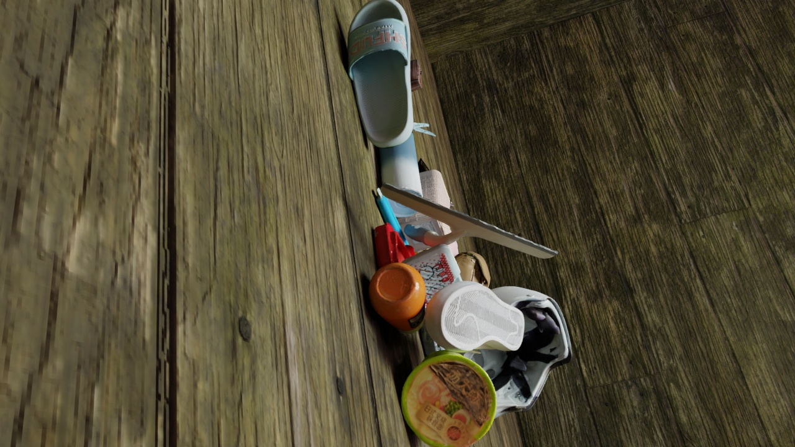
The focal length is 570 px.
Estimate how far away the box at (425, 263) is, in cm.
81.8
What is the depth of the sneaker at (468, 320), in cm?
75.7
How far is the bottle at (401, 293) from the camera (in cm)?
70.1
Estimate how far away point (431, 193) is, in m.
0.935
